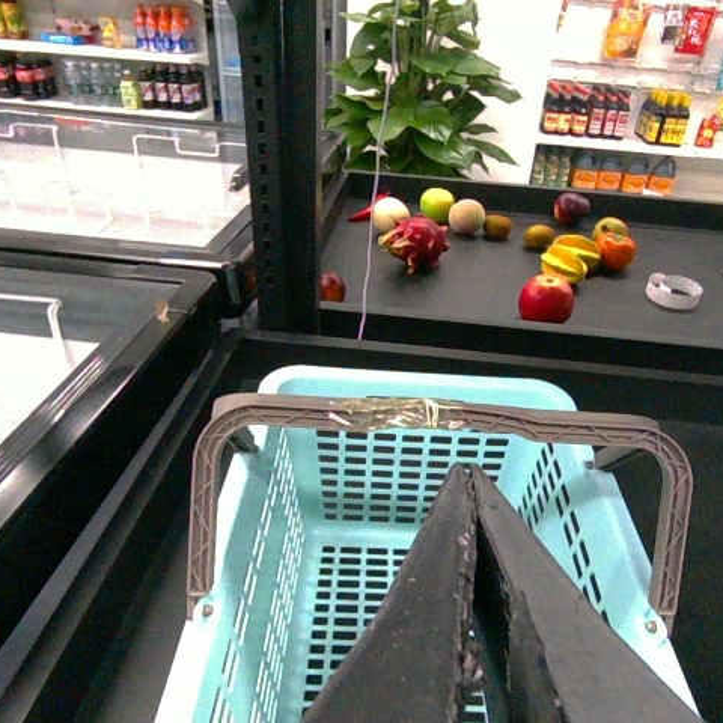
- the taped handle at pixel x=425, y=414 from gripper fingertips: 9.3 in
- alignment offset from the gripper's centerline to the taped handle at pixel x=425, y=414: 0.2 in to the right, 4.8 in down
